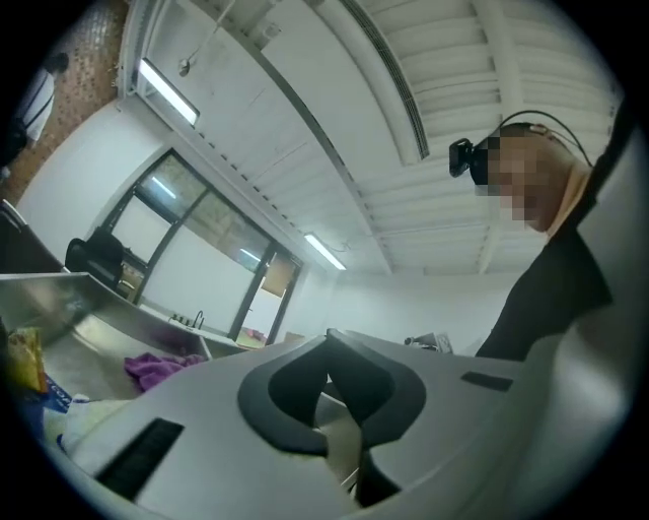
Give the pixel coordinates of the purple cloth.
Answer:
(157,366)

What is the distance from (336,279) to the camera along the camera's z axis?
12.650 ft

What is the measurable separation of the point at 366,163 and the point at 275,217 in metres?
1.857

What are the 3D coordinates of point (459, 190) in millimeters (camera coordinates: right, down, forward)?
(1518, -784, 1311)

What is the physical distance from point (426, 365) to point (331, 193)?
6.971 ft

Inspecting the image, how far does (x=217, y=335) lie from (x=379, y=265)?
328.5 centimetres

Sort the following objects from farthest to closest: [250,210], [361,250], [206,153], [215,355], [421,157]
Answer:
[361,250], [250,210], [206,153], [421,157], [215,355]

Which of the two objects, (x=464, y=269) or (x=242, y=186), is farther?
(x=464, y=269)

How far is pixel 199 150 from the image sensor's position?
1.481m

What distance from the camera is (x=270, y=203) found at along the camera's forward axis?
96.53 inches

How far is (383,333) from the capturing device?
2.722m

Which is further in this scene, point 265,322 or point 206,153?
point 265,322

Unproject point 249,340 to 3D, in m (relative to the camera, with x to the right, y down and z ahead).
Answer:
(-1.370, 1.473, 2.432)

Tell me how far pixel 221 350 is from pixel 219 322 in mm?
2367

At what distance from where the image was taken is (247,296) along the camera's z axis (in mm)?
2471

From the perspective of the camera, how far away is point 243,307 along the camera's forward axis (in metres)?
2.397

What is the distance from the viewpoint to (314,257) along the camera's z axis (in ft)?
11.202

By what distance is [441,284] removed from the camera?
2.657 meters
